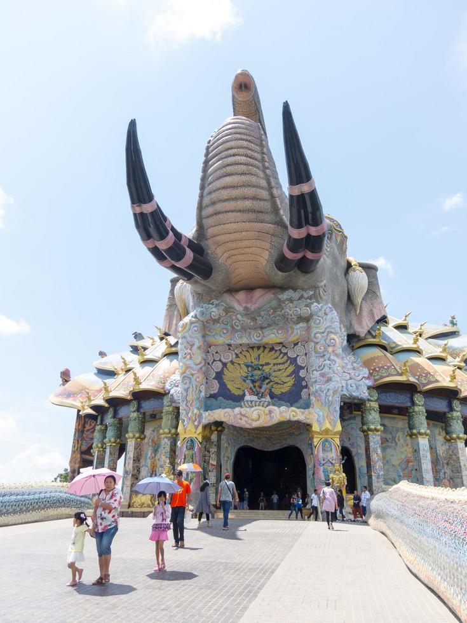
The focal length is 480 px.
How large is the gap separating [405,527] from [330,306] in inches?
375

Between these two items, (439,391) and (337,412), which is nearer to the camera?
(337,412)

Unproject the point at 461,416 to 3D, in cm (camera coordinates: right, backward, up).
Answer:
(982, -2081, -453)

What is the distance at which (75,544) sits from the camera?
535 cm

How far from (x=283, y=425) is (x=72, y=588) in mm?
12397

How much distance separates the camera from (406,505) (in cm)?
721

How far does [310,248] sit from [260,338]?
13.5 feet

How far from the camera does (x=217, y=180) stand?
12.7 m

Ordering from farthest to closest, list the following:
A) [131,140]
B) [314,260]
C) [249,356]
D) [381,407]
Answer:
[381,407] > [249,356] > [314,260] > [131,140]

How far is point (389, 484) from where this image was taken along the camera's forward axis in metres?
18.6

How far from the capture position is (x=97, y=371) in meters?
29.2

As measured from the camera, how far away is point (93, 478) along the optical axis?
19.4 ft

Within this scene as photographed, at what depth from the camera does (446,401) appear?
798 inches

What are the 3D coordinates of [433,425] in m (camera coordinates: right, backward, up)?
(8.52, -20.59, -4.86)

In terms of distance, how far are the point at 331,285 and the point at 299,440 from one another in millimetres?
5869

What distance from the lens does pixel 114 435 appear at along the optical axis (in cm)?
2244

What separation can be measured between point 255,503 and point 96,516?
18.1m

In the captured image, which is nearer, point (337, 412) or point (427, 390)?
point (337, 412)

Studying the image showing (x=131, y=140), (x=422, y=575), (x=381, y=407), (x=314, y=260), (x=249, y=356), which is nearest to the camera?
(x=422, y=575)

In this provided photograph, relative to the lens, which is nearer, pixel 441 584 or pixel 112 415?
pixel 441 584

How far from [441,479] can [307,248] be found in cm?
1231

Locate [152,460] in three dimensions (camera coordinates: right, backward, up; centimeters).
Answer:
(-348, -2088, -643)

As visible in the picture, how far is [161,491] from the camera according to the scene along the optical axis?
6715 millimetres
